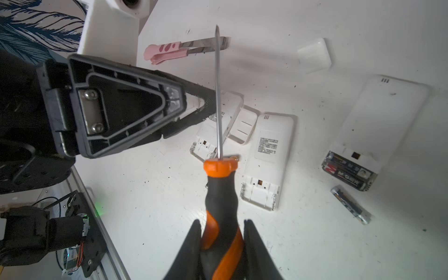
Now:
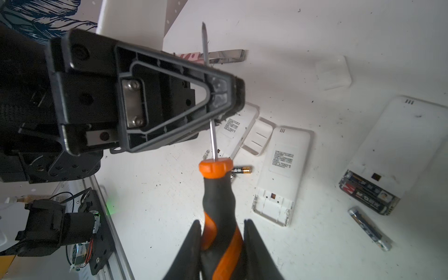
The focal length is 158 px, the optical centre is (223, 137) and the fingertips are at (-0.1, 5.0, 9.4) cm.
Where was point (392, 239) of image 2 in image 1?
[371, 212]
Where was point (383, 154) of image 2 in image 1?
[362, 133]
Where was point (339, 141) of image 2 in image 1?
[321, 123]
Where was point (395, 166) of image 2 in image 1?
[372, 144]
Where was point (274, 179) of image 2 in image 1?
[260, 166]
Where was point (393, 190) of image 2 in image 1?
[371, 167]
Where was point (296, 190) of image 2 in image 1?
[281, 175]
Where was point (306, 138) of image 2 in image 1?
[289, 124]
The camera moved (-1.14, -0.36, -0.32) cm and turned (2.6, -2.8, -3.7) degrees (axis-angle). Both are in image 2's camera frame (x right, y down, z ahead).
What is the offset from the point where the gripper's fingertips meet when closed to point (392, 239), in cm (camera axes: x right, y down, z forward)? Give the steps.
Same point in image 1: (371, 212)
Lens distortion: small
Without the rotation = (371, 212) rotated by (-2.6, 2.8, 3.7) degrees = (384, 235)
Disparity in x = 384 - 392 = -8 px, too small to triangulate
Depth by eye: about 16.7 cm
Right of the camera: about 18.0 cm
Down from the camera: about 10.1 cm
Offset = (right, down, depth) - fingertips = (18.0, 10.1, 16.7) - (-0.1, 5.0, 9.4) = (18.1, 5.1, 7.3) cm
If I closed now, would that point be between the fingertips? no
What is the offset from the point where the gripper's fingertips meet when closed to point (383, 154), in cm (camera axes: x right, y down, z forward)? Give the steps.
Same point in image 1: (362, 133)
Lens distortion: small
Without the rotation = (362, 133) rotated by (-2.6, 2.8, 3.7) degrees = (376, 150)
Disparity in x = 376 - 383 = -7 px, too small to triangulate
Depth by eye: about 18.1 cm
Right of the camera: about 18.5 cm
Down from the camera: about 1.8 cm
Offset = (right, down, depth) - fingertips = (18.5, 1.8, 18.1) - (-0.1, 5.0, 9.4) = (18.6, -3.2, 8.7) cm
If I closed now, would that point be between the fingertips? no
